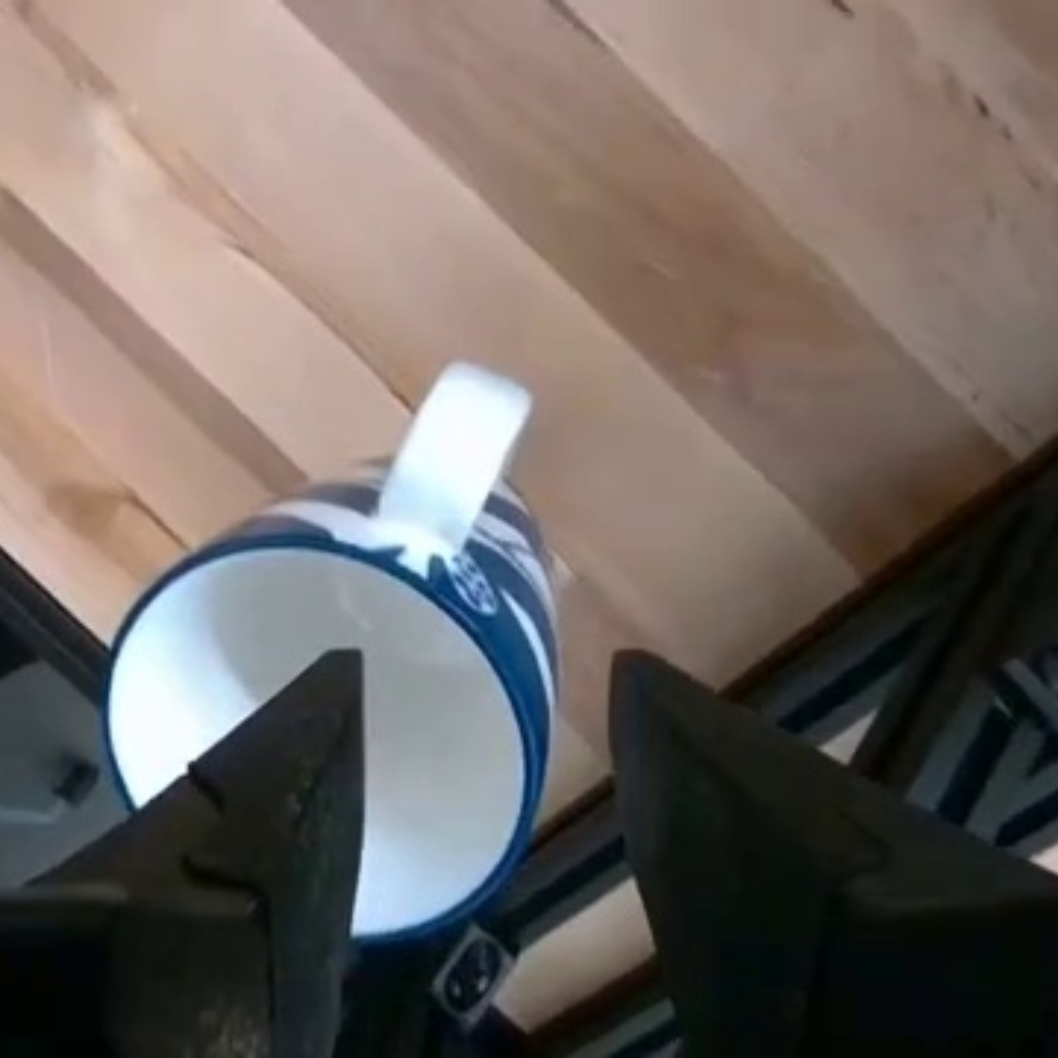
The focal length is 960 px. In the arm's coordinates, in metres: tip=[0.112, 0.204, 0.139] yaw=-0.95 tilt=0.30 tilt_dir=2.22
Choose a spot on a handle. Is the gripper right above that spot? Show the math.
Handle: pixel (465, 427)
Spot straight below the gripper: (621, 405)
Gap right in the image ~ -0.019 m
Gap up in the image ~ 0.015 m, ignoring height (the point only appears below the landing spot because of the viewpoint)
Image right, in the arm's axes = (cos(yaw), sin(yaw)) = (cos(-0.95), sin(-0.95)) = (0.582, -0.813)
Image up, in the arm's axes = (-sin(yaw), cos(yaw)) = (0.813, 0.582)
Move = gap right * image right + gap up * image up = -0.019 * (0.582, -0.813) + 0.015 * (0.813, 0.582) = (0.001, 0.024) m
New position = tip + move = (0.112, 0.204) + (0.001, 0.024) = (0.113, 0.228) m
Length of the move = sqrt(0.001**2 + 0.024**2) = 0.024 m
Lined up (within 0.02 m)? 0.024 >= 0.02, so no
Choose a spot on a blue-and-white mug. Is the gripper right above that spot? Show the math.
Blue-and-white mug: pixel (389, 562)
Spot straight below the gripper: (621, 405)
Gap right in the image ~ -0.027 m
Gap up in the image ~ -0.005 m
Image right, in the arm's axes = (cos(yaw), sin(yaw)) = (cos(-0.95), sin(-0.95)) = (0.582, -0.813)
Image up, in the arm's axes = (-sin(yaw), cos(yaw)) = (0.813, 0.582)
Move = gap right * image right + gap up * image up = -0.027 * (0.582, -0.813) + (-0.005) * (0.813, 0.582) = (-0.020, 0.019) m
New position = tip + move = (0.112, 0.204) + (-0.020, 0.019) = (0.092, 0.223) m
Length of the move = sqrt((-0.020)**2 + 0.019**2) = 0.028 m
Lined up (within 0.02 m)? 0.028 >= 0.02, so no
